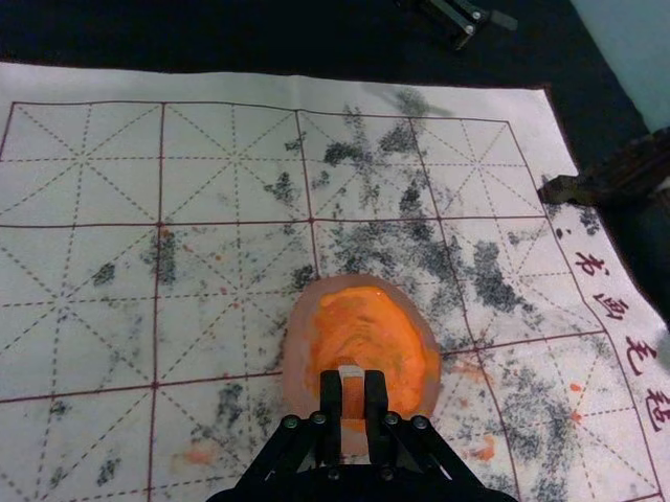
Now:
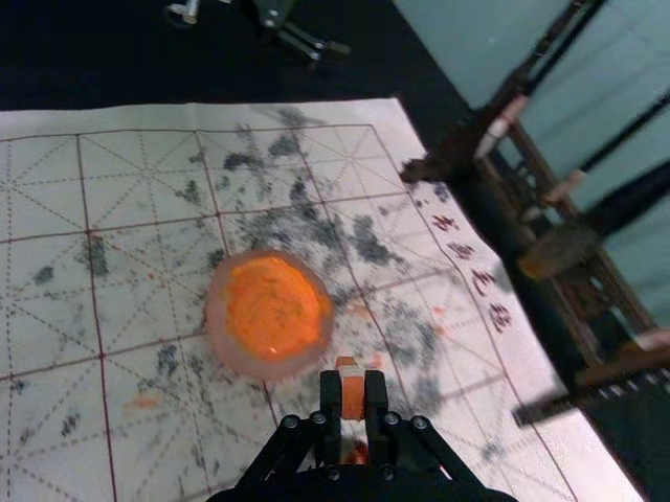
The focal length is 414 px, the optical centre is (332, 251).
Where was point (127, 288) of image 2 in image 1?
[194, 302]
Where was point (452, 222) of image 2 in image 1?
[602, 264]
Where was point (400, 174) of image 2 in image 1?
[538, 190]
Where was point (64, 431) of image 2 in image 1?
[100, 479]
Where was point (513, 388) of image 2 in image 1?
out of view
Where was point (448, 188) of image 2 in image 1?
[599, 217]
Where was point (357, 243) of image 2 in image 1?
[477, 278]
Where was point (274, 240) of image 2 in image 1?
[375, 261]
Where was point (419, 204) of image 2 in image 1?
[559, 234]
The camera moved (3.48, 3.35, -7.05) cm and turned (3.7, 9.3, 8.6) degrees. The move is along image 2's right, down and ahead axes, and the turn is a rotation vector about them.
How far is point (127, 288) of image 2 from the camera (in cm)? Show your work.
Same point in image 1: (194, 302)
Lens distortion: small
Without the rotation = (194, 302) rotated by (-3.7, -9.3, -8.6) degrees = (125, 361)
Shift in y = 361 - 288 = 73 px
Pixels from centre = 361 - 251 = 110 px
Depth = (focal length * move down - pixels from centre * move ahead) / shift = (414 * 3.35 - 110 * (-7.05)) / 73 = (1386.9 - (-775.5)) / 73 = 2162.4 / 73 = 29.6 cm
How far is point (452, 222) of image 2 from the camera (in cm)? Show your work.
Same point in image 1: (602, 264)
Lens distortion: small
Without the rotation = (602, 264) rotated by (-3.7, -9.3, -8.6) degrees = (516, 256)
Shift in x = 516 - 452 = 64 px
Pixels from centre = 516 - 332 = 184 px
Depth = (focal length * move right - pixels from centre * move ahead) / shift = (414 * 3.48 - 184 * (-7.05)) / 64 = (1440.72 - (-1297.2)) / 64 = 2737.92 / 64 = 42.8 cm
